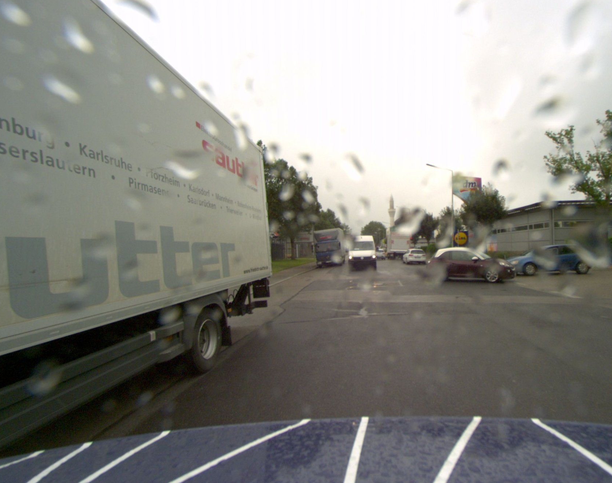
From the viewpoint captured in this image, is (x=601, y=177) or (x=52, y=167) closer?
(x=52, y=167)

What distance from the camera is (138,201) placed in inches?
139

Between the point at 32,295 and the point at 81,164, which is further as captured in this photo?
the point at 81,164

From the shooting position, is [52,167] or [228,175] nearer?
[52,167]

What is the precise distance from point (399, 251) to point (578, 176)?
79.6 ft

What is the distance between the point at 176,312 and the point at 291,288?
11627 millimetres

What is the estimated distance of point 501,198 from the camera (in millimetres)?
25727

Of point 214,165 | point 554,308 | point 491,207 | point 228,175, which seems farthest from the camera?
point 491,207

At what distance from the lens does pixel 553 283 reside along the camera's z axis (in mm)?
11874

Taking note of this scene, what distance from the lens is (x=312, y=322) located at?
7.97 m

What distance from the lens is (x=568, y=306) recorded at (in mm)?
7672

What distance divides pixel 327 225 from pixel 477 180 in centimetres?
3636

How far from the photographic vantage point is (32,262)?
250cm

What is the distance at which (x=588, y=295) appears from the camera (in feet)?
29.7

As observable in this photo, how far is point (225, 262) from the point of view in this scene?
531 cm

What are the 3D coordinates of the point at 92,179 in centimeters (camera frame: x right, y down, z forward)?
(-165, -49, 302)

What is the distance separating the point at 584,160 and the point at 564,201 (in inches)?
198

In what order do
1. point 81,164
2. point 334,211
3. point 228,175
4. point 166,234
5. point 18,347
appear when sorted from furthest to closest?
point 334,211 → point 228,175 → point 166,234 → point 81,164 → point 18,347

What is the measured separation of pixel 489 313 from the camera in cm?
741

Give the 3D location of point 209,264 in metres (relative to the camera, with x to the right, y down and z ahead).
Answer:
(-1.24, 0.32, 4.78)

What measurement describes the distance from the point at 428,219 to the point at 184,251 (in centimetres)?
5026

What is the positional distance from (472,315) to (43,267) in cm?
763

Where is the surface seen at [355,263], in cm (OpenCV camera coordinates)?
(356, 153, 2270)
